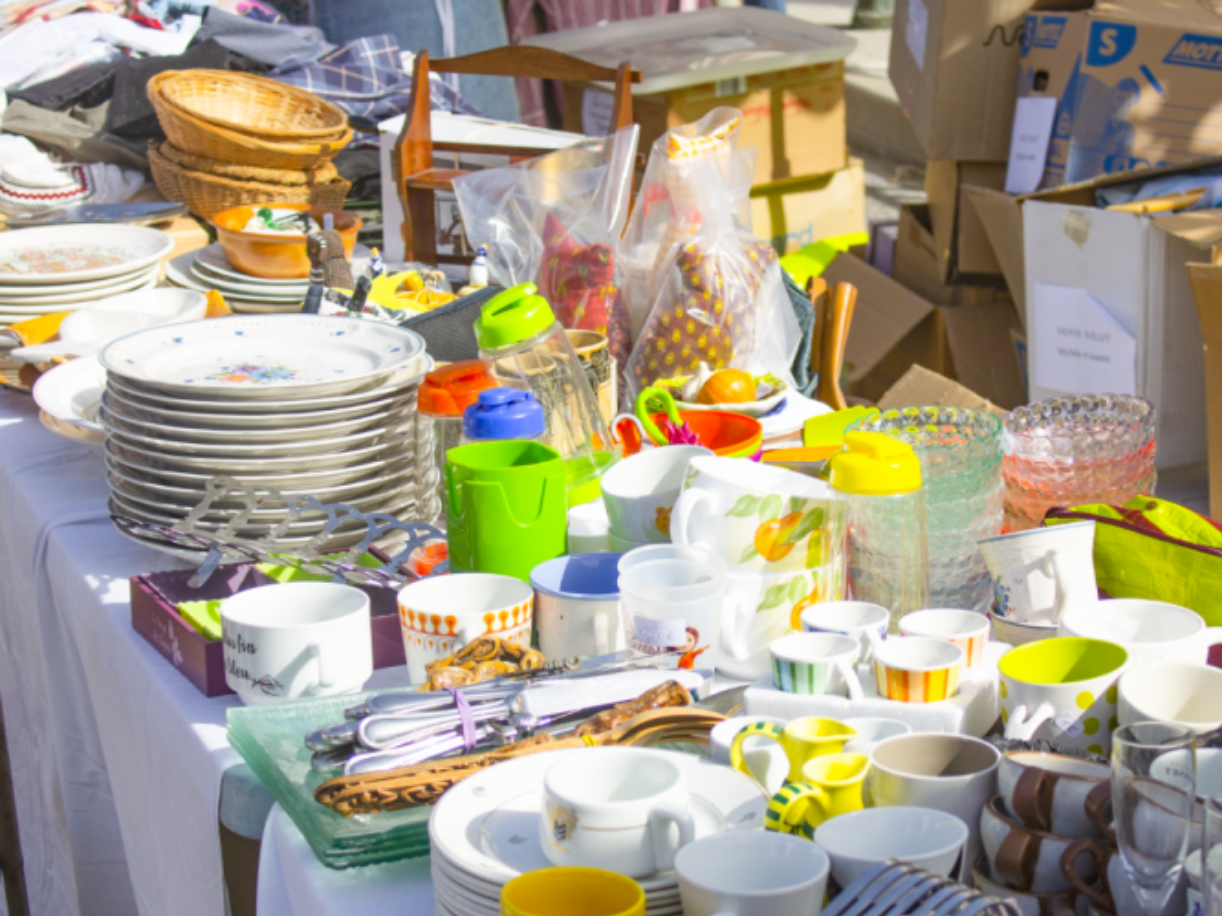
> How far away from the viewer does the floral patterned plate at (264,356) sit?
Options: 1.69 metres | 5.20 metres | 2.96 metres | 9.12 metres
1.69 metres
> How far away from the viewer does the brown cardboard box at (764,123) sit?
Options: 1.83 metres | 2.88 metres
2.88 metres
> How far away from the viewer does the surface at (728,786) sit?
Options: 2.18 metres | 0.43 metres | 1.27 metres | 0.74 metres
1.27 metres
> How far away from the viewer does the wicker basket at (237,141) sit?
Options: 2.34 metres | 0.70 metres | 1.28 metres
2.34 metres
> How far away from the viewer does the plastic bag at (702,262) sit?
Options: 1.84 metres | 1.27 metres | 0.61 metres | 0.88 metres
1.84 metres
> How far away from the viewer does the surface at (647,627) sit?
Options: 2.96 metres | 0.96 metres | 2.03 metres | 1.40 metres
1.40 metres
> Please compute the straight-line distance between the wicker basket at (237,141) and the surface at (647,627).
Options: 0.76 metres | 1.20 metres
1.20 metres
